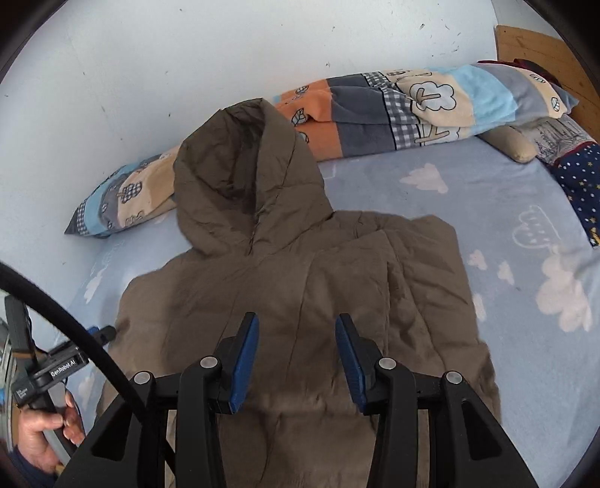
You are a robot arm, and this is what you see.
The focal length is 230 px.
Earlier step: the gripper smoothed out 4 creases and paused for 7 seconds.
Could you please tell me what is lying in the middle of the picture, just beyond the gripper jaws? It is a brown hooded puffer jacket.
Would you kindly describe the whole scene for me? A brown hooded jacket is spread out on a bed with a light blue cloud-patterned sheet, and a colourful patterned bedding item lies along the white wall behind it. Two black gripper jaws with blue pads reach in from the bottom, and a hand holding another device is visible at the left edge.
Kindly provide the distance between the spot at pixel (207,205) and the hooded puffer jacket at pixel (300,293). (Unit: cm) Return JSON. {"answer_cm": 24}
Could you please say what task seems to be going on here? It looks like a garment laid out on a bed is being handled, possibly to fold it.
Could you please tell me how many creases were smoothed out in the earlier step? 4 creases
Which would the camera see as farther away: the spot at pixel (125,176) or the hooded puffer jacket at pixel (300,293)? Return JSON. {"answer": "spot at pixel (125,176)"}
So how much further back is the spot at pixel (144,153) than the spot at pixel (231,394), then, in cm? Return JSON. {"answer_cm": 87}
